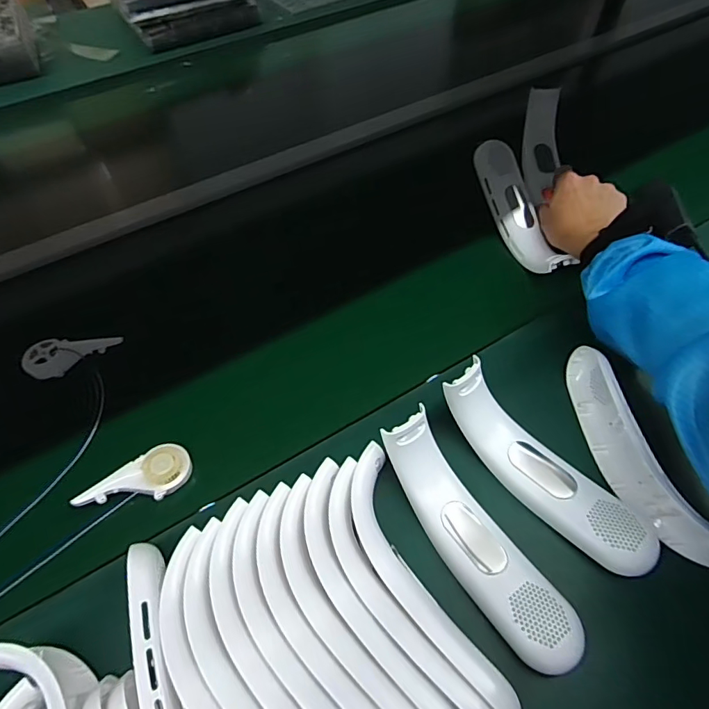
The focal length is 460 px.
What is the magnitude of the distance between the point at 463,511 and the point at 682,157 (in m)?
1.07

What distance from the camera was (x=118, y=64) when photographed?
0.93 metres

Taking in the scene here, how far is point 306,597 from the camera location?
0.31 meters

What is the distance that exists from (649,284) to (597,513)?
0.604 feet

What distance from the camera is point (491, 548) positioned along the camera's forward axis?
350mm

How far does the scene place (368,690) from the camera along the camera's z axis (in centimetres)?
27.9

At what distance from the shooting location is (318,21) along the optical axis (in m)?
1.01

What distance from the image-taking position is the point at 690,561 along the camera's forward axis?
13.88 inches

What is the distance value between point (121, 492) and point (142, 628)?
5.16 inches

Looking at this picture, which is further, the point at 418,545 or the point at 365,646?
the point at 418,545

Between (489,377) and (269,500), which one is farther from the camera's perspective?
(489,377)

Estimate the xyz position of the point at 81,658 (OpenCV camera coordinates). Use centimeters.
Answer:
(-19.9, 22.1, 33.6)

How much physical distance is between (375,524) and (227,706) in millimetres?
144

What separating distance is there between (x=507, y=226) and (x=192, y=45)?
0.79 m

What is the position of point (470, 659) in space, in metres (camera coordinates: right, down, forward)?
(0.073, 0.191, 0.289)

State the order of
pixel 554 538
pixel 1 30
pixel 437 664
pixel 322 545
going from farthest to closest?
pixel 1 30 > pixel 554 538 > pixel 322 545 > pixel 437 664

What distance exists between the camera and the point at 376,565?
0.32 m

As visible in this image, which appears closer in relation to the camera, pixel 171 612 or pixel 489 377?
pixel 171 612

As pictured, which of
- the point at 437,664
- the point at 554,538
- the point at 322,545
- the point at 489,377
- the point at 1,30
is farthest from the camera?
the point at 1,30

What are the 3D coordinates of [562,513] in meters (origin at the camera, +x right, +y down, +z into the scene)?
(0.164, 0.125, 0.364)

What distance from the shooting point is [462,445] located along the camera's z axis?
0.41 metres

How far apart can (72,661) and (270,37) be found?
3.782ft

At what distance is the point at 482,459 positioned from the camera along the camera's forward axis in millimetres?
403
